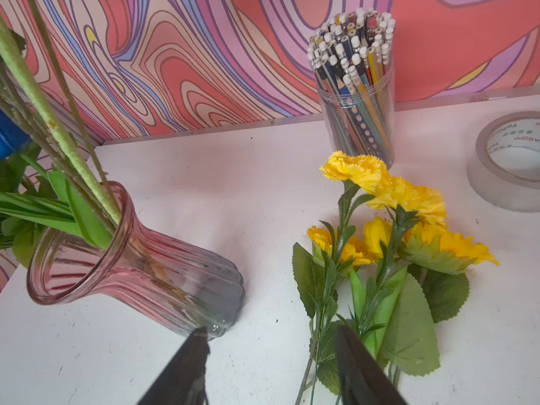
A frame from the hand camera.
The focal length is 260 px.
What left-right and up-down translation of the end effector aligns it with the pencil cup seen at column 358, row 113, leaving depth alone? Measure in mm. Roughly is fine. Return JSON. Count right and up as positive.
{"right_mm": 95, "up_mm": 33}

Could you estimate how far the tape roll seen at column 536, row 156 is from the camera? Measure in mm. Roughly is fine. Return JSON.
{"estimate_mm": 312}

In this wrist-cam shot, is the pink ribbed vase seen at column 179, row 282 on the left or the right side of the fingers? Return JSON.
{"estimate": "left"}

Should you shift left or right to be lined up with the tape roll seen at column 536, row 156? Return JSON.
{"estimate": "right"}

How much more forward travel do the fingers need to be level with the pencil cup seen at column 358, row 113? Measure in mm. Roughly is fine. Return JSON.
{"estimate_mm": 239}

